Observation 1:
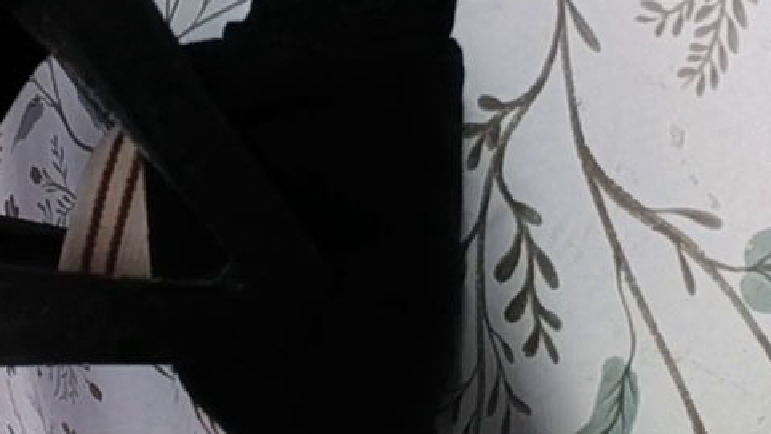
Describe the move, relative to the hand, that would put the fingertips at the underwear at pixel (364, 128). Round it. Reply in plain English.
Shift 0cm right, 5cm up and 2cm forward.
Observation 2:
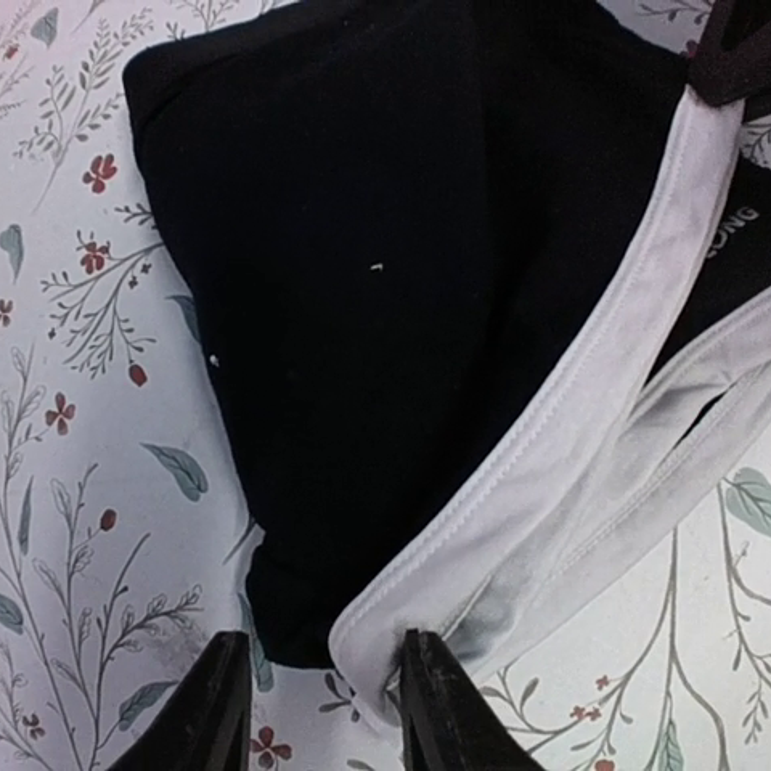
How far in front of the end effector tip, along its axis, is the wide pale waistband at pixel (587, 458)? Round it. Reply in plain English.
Around 3cm forward.
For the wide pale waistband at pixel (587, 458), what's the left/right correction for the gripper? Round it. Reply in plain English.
Something like 6cm right.
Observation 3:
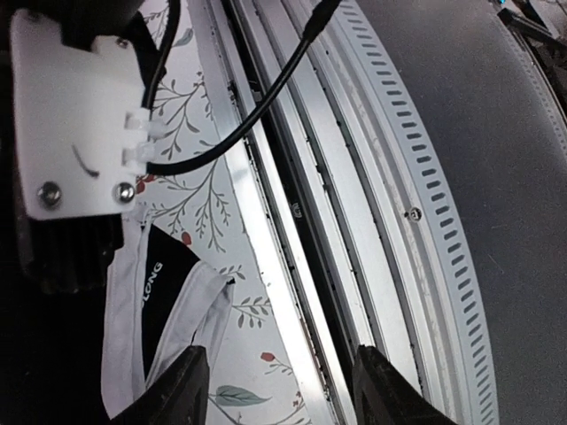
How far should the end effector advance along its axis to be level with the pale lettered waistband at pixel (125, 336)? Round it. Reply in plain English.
Something like 3cm.
